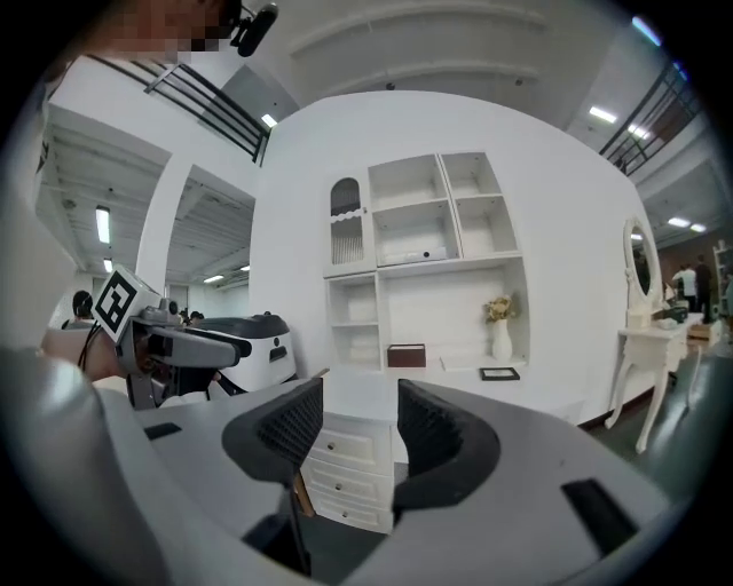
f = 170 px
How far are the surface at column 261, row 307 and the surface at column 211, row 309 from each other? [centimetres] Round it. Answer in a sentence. The straight-line distance between the surface at column 261, row 307 and the surface at column 211, row 309 is 526 cm.
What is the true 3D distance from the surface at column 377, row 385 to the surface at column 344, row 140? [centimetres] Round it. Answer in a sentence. Taking depth into account, the surface at column 377, row 385 and the surface at column 344, row 140 are 184 cm apart.
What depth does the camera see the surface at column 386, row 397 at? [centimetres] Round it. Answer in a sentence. Looking through the camera, the surface at column 386, row 397 is about 56 cm away.
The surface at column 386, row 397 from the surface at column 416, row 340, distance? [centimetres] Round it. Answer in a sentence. Going straight from the surface at column 386, row 397 to the surface at column 416, row 340 covers 49 cm.
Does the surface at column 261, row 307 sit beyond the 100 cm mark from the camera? yep
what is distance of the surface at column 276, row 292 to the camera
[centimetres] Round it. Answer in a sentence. From the look of it, the surface at column 276, row 292 is 133 cm from the camera.
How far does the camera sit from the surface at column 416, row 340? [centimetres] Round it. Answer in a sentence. From the viewpoint of this photo, the surface at column 416, row 340 is 98 cm away.
